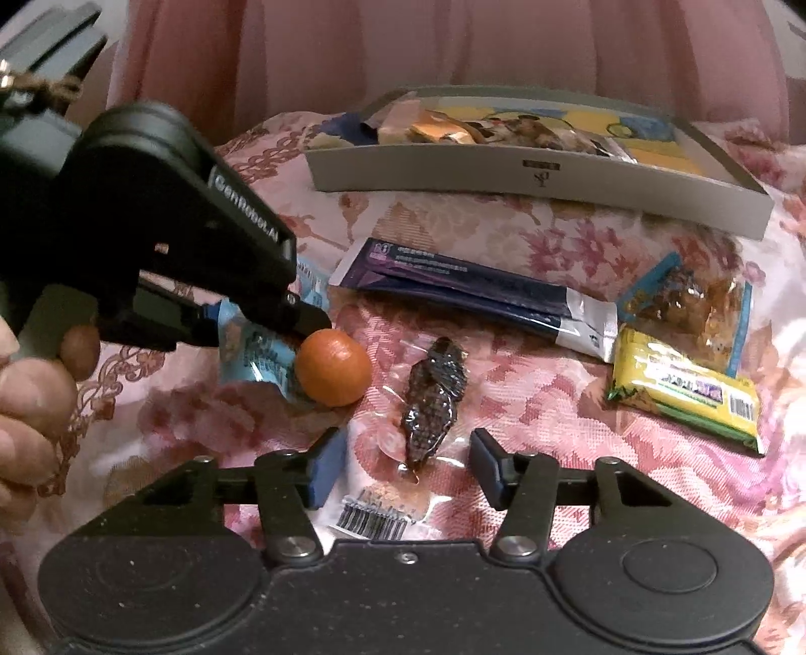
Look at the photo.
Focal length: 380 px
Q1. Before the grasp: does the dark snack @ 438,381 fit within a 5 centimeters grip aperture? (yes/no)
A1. yes

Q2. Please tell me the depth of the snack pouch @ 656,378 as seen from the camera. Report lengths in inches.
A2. approx. 6.6 inches

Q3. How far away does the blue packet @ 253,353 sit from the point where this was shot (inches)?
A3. approx. 6.1 inches

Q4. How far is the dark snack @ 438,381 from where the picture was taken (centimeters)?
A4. approx. 17.1 centimeters

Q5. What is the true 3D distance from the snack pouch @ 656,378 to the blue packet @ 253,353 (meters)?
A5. approx. 0.199 meters

